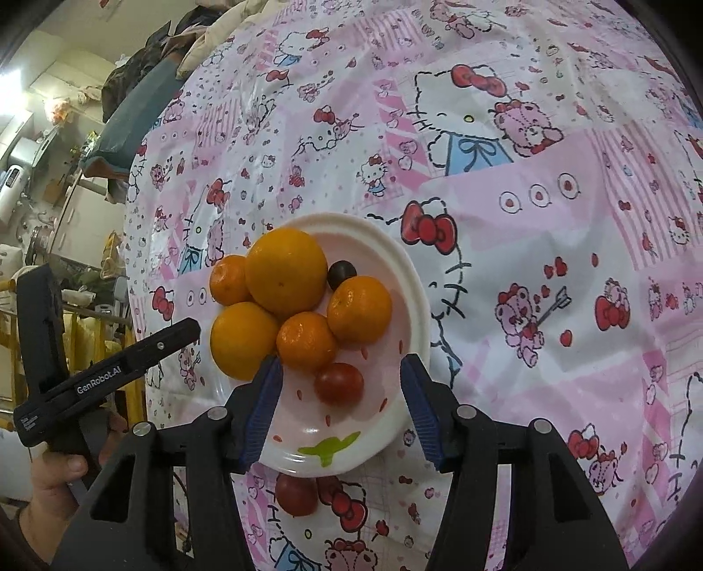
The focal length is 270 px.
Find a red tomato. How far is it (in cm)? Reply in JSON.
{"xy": [339, 383], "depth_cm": 16.3}
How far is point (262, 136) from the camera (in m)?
0.270
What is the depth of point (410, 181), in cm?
18.3
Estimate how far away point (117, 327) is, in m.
1.582
